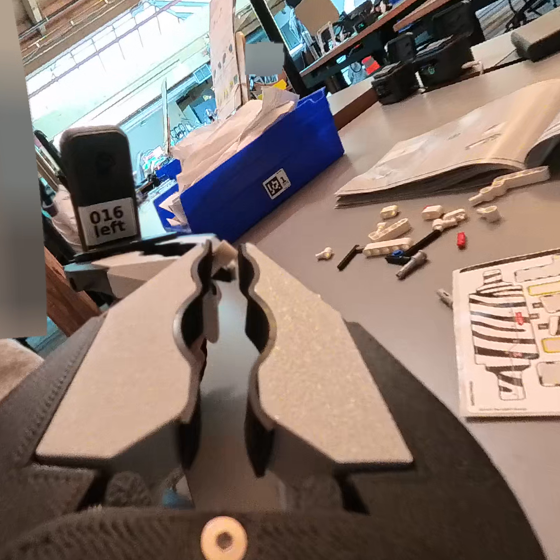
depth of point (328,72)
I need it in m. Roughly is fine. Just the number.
2.9

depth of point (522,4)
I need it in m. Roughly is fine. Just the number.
4.0

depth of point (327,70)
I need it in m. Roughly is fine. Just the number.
2.9

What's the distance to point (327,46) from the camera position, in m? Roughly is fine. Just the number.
3.0

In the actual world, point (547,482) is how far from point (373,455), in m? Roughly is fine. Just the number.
0.1

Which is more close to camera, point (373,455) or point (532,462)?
point (373,455)

